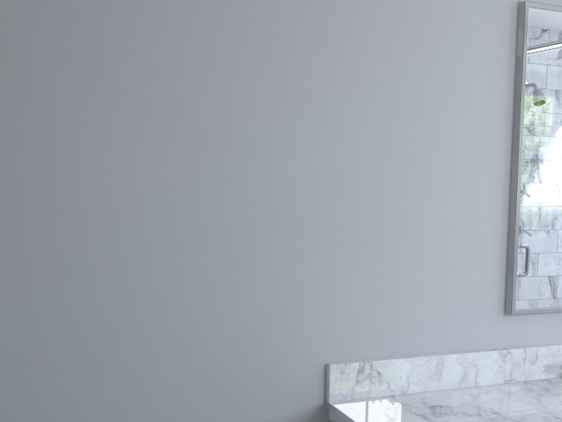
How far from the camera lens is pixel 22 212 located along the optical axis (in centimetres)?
186

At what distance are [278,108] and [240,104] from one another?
11cm

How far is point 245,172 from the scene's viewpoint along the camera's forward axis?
6.69ft

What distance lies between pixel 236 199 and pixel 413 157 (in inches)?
21.7

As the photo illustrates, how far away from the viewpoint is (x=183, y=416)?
2.02 m

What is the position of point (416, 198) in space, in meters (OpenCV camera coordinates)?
(0.40, -0.04, 2.22)

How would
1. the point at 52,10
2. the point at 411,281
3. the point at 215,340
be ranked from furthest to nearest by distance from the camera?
the point at 411,281
the point at 215,340
the point at 52,10

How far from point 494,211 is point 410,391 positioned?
0.61 metres

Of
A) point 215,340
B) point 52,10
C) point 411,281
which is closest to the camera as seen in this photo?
point 52,10

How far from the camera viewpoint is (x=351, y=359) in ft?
7.14

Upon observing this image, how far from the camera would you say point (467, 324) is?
230 cm

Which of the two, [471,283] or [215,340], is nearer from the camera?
[215,340]

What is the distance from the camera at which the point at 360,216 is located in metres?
2.16

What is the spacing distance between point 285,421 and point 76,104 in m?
1.02

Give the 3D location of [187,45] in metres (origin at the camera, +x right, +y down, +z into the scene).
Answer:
(-0.24, -0.42, 1.97)

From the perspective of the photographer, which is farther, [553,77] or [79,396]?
[553,77]

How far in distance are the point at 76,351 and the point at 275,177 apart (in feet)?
2.23

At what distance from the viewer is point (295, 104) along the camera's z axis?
2.07 metres

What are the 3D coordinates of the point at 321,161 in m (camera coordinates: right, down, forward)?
(0.11, -0.14, 2.11)

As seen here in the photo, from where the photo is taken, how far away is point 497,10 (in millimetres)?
2274

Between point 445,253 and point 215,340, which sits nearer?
point 215,340

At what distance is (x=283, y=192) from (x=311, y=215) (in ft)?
0.35

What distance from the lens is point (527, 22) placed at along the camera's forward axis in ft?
7.48
